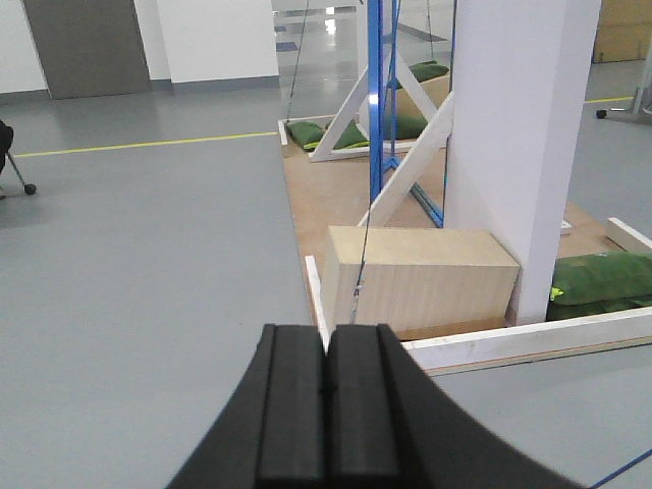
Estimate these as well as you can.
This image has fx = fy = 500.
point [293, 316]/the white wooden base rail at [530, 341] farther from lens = point [293, 316]
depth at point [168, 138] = 3.5 metres
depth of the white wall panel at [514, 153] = 1.3 metres
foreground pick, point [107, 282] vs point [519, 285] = point [519, 285]
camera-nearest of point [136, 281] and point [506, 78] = point [506, 78]
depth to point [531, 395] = 1.3 metres
